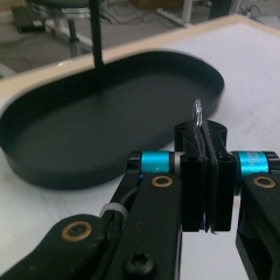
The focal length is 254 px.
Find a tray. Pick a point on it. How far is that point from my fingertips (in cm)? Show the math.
Where the fingertips would meet: at (199, 154), depth ≈ 11.2 cm
Tray: at (73, 130), depth ≈ 29.2 cm
Ahead = object depth - fingertip depth = 29.2 - 11.2 = 18.0 cm
Right of the fingertips ≈ -12.8 cm
Down from the fingertips ≈ -1.7 cm
Distance = sqrt(ahead^2 + right^2 + down^2) = sqrt(18.0^2 + (-12.8)^2 + (-1.7)^2) = 22.2 cm
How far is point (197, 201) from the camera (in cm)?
8.4
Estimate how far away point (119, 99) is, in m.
0.35
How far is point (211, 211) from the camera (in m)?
0.09
